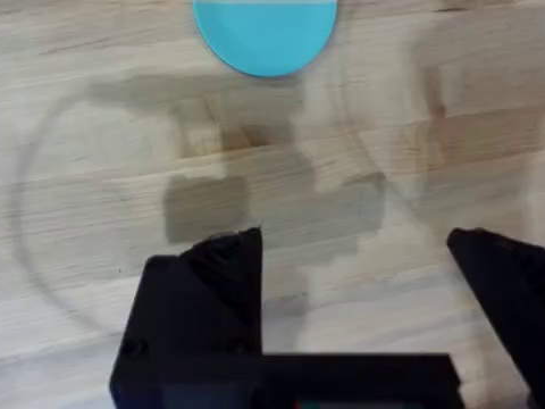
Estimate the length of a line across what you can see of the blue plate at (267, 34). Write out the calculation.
Actual size ≈ 9.8 cm
Edge pixels: (204, 38), (327, 38)
Size in pixels = 327 - 204 = 123 px
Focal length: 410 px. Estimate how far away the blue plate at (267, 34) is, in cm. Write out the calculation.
Distance = focal length * actual size / size in pixels = 410 * 9.8 / 123 = 32.7 cm
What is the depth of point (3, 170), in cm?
31.7
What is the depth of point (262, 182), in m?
0.354
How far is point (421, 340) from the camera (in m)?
0.410
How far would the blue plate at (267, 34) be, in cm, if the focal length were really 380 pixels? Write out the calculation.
Distance = focal length * actual size / size in pixels = 380 * 9.8 / 123 = 30.3 cm
